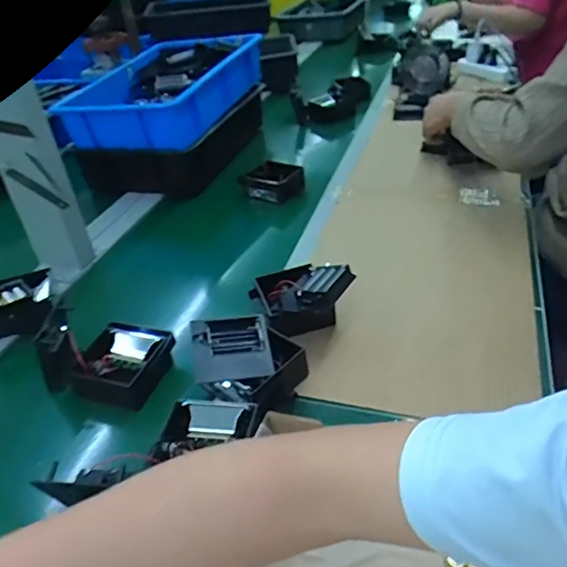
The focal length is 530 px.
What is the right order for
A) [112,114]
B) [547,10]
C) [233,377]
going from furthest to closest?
[547,10] → [112,114] → [233,377]

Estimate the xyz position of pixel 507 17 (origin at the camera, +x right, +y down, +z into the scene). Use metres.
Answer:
(0.610, -0.724, 1.453)

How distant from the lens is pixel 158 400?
2.155ft

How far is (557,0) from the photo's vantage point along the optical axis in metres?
1.14

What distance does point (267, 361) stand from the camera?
559 millimetres

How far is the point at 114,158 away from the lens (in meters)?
1.03

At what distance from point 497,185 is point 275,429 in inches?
24.58

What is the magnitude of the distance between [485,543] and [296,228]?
752 mm

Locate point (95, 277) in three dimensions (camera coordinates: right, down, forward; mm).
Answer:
(-395, -13, 1121)

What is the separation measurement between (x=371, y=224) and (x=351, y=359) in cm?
21.2

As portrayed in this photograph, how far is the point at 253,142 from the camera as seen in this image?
1.28 meters

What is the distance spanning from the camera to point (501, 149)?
730 mm

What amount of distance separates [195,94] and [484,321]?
24.63 inches

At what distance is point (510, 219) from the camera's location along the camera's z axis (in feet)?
2.81

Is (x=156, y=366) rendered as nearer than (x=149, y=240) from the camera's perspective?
Yes

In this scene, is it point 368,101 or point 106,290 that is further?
point 368,101

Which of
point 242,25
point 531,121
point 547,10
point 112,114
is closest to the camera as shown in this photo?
point 531,121

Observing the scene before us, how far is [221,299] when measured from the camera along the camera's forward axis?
1.08m

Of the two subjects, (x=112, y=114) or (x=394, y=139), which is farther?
(x=394, y=139)

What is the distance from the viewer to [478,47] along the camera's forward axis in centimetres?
143.0

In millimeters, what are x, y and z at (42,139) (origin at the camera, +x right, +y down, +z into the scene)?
(-327, -195, 725)

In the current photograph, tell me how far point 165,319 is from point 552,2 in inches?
43.13

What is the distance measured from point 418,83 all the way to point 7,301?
1.12m
